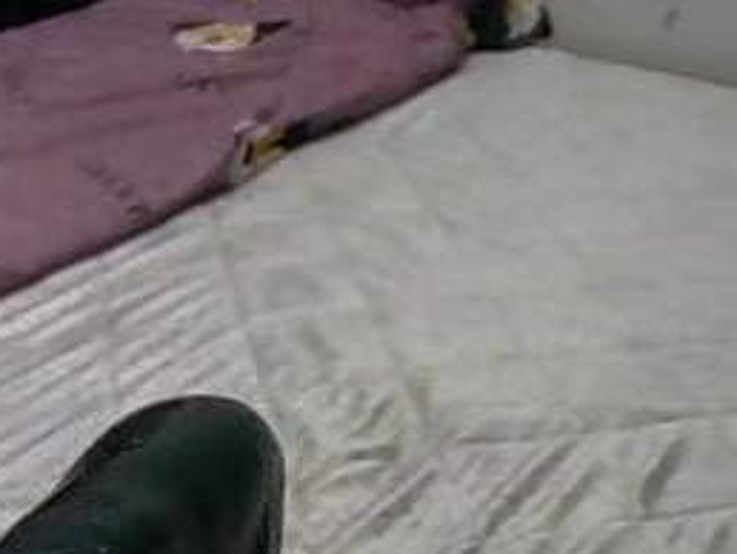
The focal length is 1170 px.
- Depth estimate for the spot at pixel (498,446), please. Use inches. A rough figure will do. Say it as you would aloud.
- twenty-eight inches
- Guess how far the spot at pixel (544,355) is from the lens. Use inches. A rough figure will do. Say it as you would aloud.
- thirty-two inches
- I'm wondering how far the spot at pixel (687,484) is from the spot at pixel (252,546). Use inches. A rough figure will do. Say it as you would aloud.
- twenty-four inches
